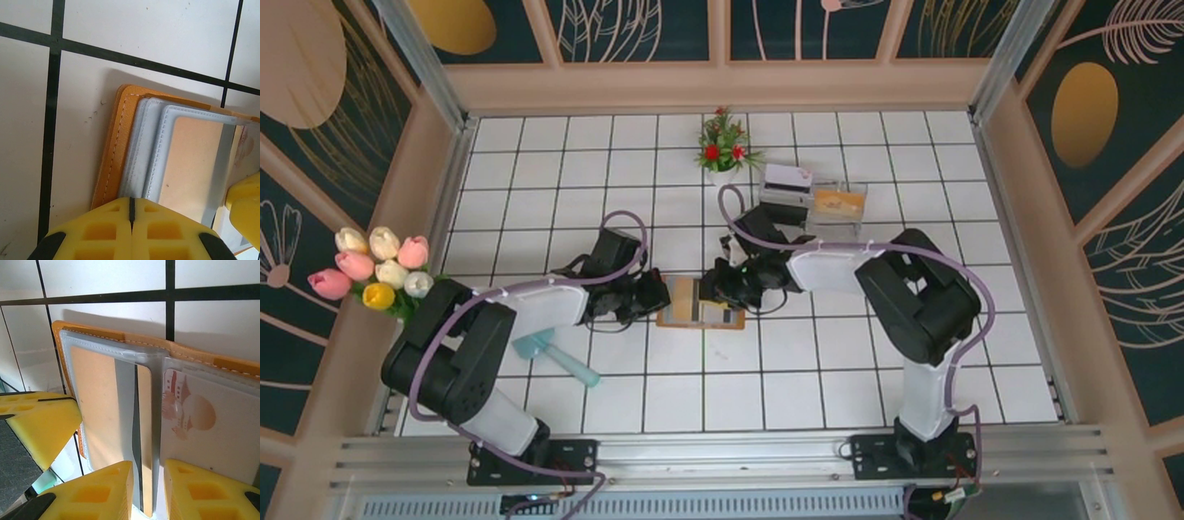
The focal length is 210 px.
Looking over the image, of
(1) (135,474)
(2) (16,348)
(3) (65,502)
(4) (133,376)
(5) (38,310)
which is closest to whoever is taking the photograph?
(3) (65,502)

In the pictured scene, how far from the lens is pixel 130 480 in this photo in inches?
3.47

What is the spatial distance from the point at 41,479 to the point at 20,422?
0.644 ft

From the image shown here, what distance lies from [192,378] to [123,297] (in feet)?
0.158

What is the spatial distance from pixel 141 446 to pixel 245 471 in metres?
0.044

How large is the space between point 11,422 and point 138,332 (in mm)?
76

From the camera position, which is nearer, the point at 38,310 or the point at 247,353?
the point at 247,353

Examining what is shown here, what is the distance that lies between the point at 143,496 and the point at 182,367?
0.075 m

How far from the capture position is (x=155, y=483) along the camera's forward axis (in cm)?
10.2

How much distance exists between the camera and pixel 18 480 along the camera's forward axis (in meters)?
0.118

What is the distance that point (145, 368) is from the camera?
0.253 ft

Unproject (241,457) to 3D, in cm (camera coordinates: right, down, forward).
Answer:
(3.5, 2.1, 6.4)

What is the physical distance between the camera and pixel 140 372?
0.261ft

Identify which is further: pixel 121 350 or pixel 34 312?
pixel 34 312

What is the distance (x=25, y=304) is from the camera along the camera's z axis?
16.8 centimetres

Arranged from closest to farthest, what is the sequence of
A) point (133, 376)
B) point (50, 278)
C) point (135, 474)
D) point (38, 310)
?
point (133, 376) → point (135, 474) → point (50, 278) → point (38, 310)

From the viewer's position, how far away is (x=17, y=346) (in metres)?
0.214

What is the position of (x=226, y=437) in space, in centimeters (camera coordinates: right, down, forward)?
(3.1, 1.5, 6.6)

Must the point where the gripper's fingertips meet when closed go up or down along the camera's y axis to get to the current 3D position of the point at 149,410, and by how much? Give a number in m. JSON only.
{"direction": "up", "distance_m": 0.027}

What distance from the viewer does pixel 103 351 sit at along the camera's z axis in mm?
92

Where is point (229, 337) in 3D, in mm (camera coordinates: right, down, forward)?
(31, -16, 64)

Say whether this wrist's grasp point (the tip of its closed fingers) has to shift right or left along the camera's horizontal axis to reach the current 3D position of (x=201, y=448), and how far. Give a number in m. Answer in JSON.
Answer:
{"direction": "right", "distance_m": 0.017}

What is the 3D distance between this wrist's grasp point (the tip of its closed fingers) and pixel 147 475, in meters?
0.010

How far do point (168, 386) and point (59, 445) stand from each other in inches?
3.19

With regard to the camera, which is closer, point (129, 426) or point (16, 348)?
point (129, 426)

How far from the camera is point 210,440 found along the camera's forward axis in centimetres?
7.1

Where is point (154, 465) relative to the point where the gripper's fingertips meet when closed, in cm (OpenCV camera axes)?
(0.3, -0.1, 0.4)
